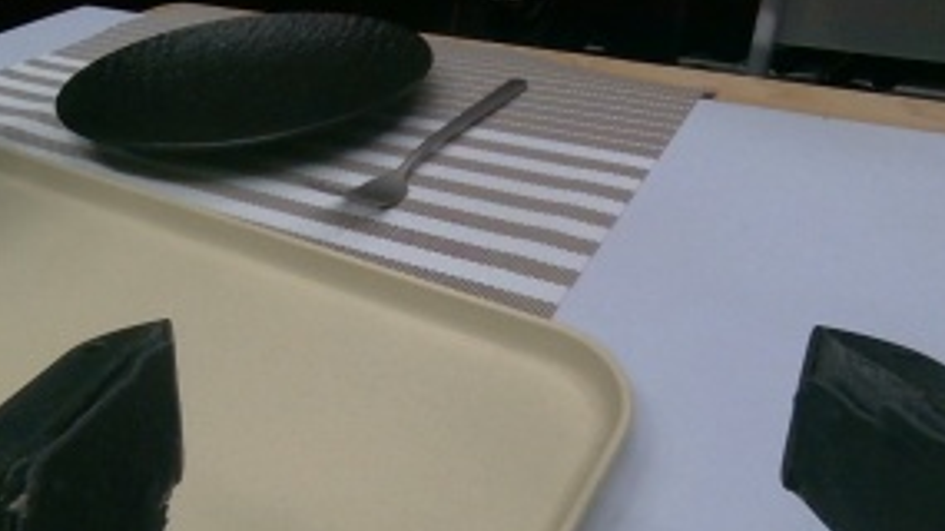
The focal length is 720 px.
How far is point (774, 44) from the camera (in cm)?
150.6
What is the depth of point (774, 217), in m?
0.291
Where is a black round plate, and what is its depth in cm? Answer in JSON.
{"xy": [253, 81], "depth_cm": 42.9}
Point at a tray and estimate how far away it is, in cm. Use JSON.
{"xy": [409, 416], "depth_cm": 21.5}
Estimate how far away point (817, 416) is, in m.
0.086
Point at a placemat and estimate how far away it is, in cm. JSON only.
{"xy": [495, 230], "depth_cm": 29.8}
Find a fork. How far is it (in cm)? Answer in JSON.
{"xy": [382, 190], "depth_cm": 32.7}
